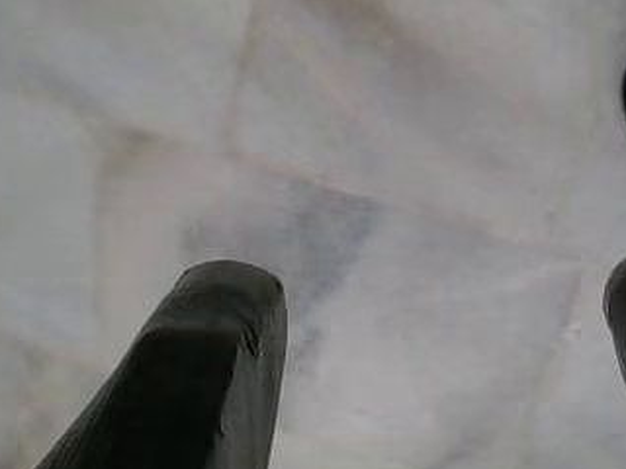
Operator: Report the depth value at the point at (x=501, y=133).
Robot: about 61.7 cm
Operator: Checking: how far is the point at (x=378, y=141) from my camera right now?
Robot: about 65.0 cm
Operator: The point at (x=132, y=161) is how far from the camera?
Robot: about 72.9 cm
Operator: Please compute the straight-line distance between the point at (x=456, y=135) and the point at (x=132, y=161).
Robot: about 29.1 cm
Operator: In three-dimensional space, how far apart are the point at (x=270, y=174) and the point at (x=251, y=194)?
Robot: about 2.6 cm
